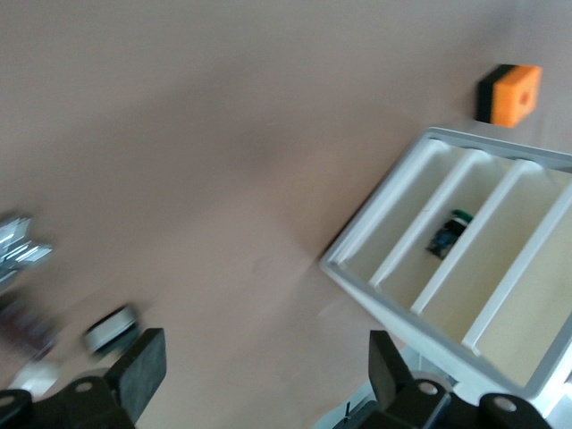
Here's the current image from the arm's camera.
What's the end-effector-frame vertical offset between the gripper's line and the green-capped button? Looks like 0.4cm up.
how much further forward from the jaw tips to the green-capped button That'd be 36.5cm.
Looking at the gripper, is the green-capped button off to its left or its right? I'm going with right.
